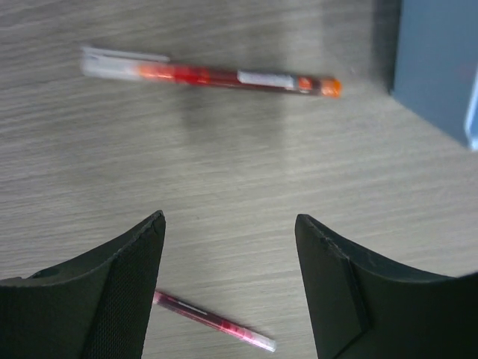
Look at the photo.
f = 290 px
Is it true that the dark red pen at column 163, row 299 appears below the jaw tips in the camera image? yes
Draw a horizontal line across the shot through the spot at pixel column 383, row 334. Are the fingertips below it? no
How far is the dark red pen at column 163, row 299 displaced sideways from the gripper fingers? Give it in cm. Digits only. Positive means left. 6.3
